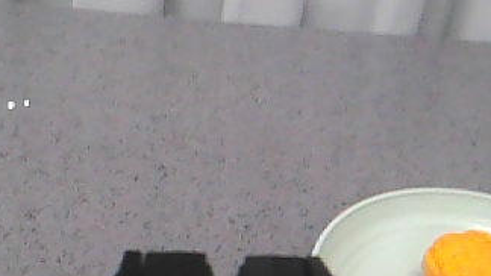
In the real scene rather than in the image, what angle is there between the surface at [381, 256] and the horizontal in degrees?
11
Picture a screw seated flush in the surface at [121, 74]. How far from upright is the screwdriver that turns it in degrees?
0
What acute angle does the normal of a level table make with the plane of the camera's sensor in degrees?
33
